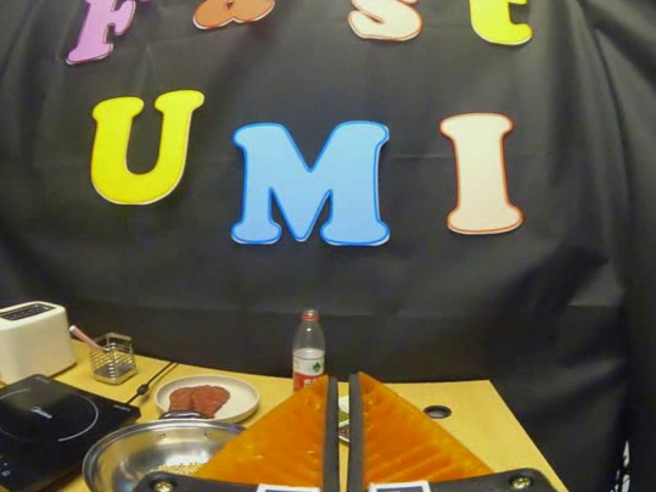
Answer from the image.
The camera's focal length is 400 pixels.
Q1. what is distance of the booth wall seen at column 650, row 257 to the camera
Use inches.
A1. 22.3 inches

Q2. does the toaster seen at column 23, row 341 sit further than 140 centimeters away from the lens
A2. No

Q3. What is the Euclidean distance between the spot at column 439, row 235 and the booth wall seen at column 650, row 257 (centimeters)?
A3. 45.1 centimeters

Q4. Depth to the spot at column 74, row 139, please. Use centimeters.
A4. 87.5 centimeters

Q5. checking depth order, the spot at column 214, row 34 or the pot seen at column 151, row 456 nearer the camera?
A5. The pot seen at column 151, row 456

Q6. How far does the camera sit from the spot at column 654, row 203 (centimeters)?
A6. 56.1 centimeters

